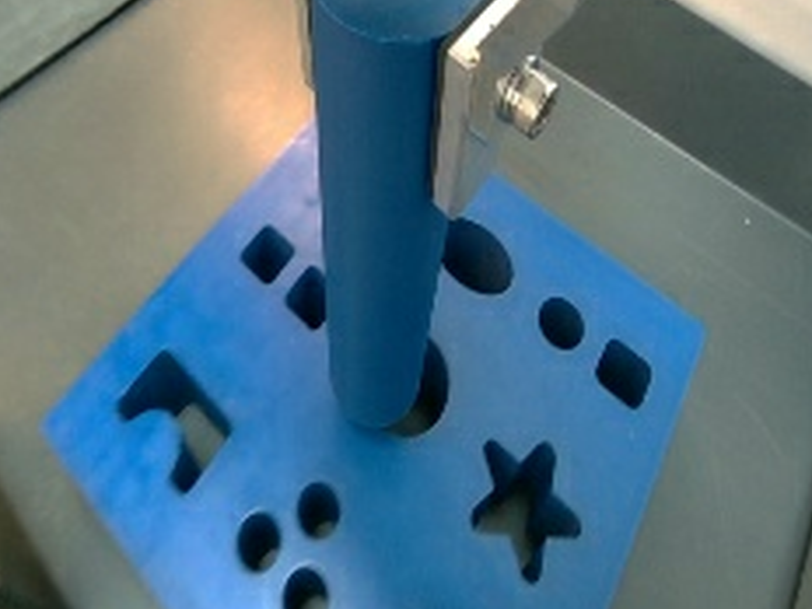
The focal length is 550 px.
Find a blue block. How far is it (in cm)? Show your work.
Location: (558, 397)
Edge pixels: (113, 340), (634, 527)
Apparent size = sqrt((634 - 113)^2 + (527 - 340)^2) = 554 px
Actual size: about 24.7 cm
Depth = focal length * actual size / apparent size = 550 * 24.7 / 554 = 24.5 cm
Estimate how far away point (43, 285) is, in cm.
34.2
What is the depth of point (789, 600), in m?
0.261
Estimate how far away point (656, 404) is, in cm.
25.3
